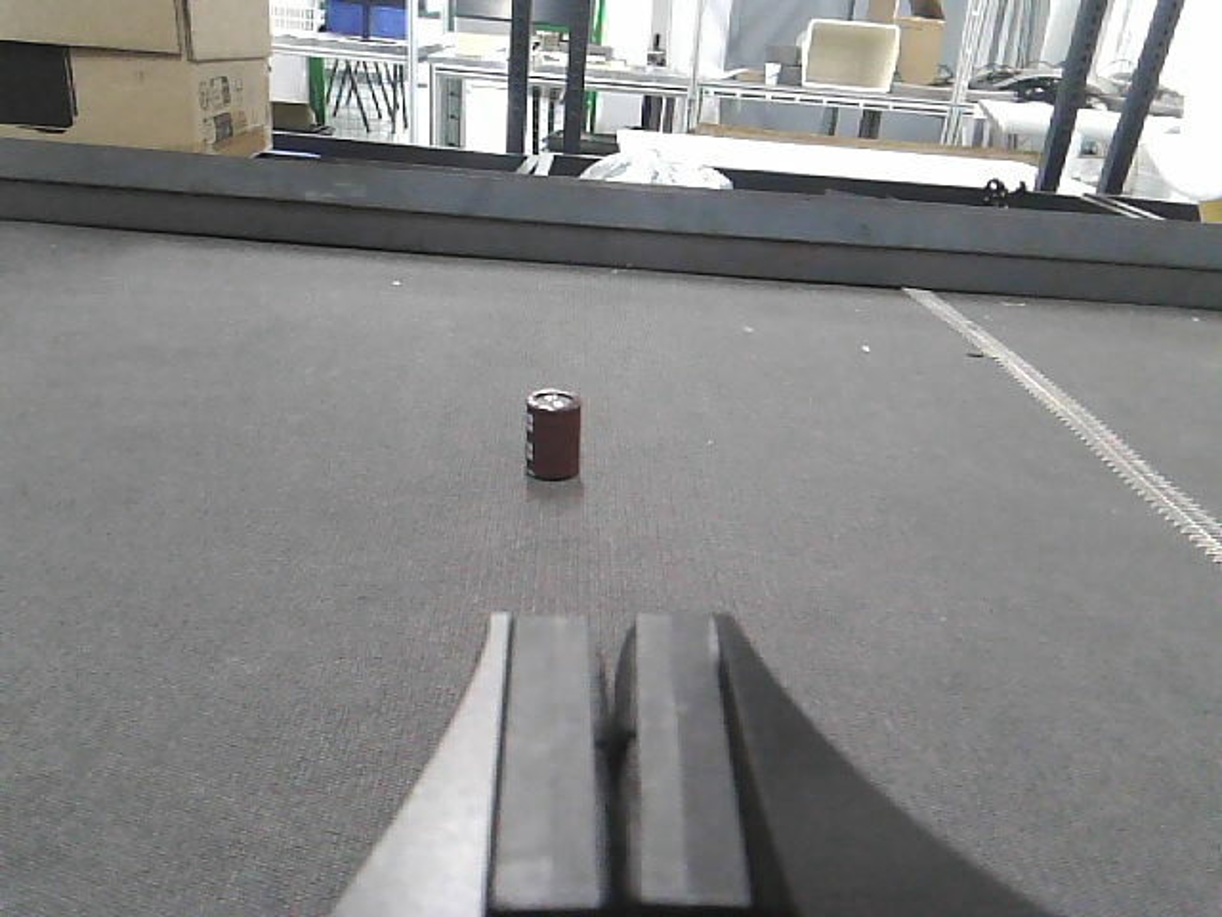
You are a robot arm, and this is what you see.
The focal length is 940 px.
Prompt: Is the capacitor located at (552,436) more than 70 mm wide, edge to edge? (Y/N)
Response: N.

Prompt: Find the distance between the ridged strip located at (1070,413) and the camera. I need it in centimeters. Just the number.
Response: 65.1

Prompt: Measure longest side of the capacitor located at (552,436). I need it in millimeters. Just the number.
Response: 49

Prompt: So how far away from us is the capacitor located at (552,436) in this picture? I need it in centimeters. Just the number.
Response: 48.9

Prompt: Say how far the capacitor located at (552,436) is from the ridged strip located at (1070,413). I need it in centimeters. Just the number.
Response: 38.2

